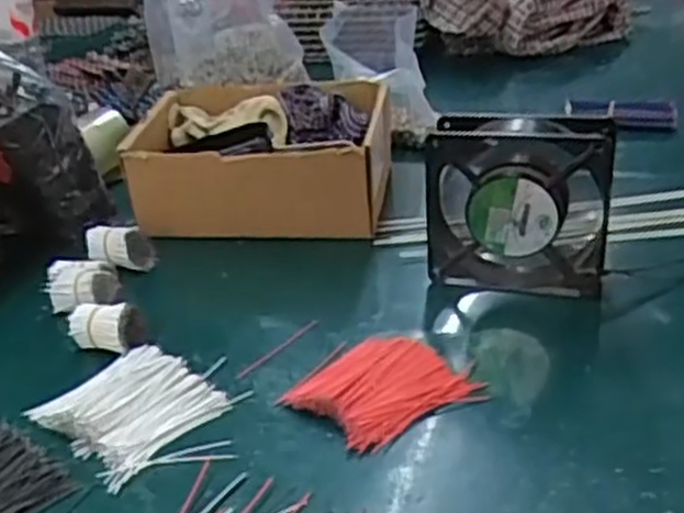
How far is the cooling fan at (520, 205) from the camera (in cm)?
59.7
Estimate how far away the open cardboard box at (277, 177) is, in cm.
77.7
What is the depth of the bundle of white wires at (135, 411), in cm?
54.2
